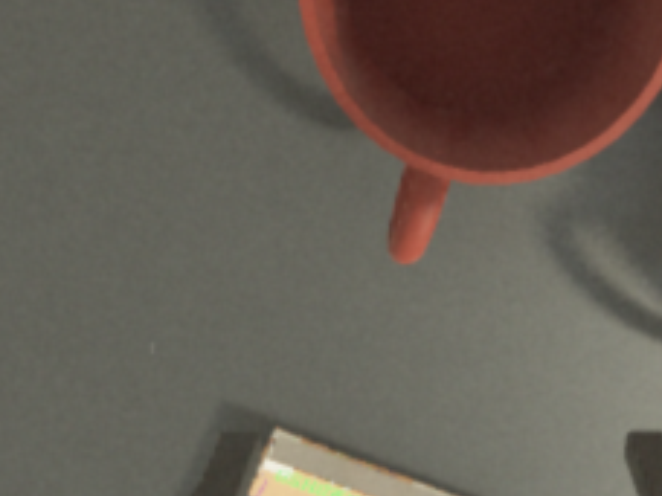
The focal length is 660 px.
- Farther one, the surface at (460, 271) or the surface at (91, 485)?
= surface at (91, 485)
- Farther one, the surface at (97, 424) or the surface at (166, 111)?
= surface at (97, 424)
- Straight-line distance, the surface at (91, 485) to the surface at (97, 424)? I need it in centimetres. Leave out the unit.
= 3.4
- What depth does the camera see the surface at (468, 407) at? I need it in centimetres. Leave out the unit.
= 27.2
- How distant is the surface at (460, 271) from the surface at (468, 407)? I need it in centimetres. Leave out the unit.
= 6.4
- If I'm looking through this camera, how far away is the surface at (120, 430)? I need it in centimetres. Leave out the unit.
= 29.5
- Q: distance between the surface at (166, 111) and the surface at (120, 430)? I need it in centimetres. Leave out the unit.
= 13.8
